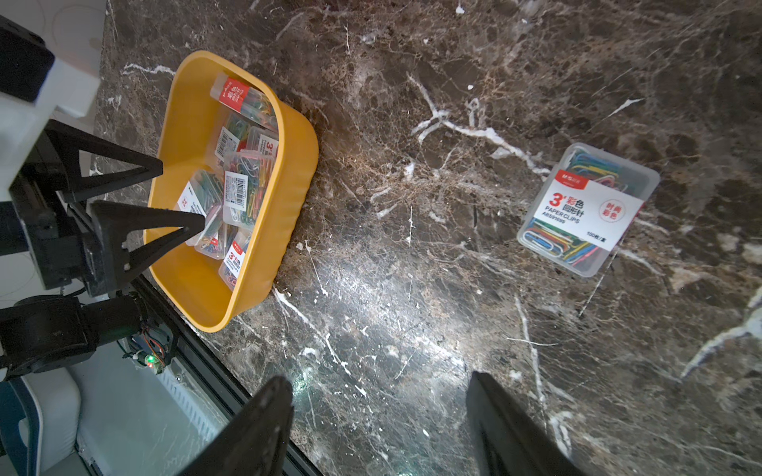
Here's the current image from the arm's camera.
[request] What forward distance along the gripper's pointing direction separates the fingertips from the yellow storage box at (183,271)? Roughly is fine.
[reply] I'd say 0.21 m.
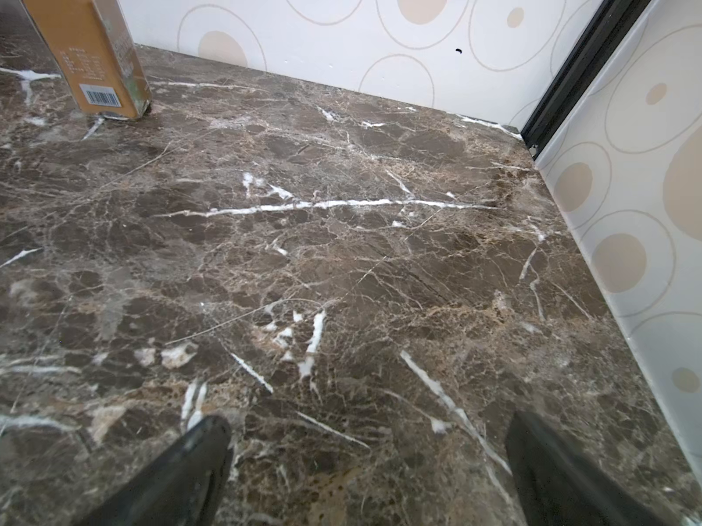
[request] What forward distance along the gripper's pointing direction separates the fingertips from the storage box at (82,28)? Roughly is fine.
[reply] I'd say 0.17 m.
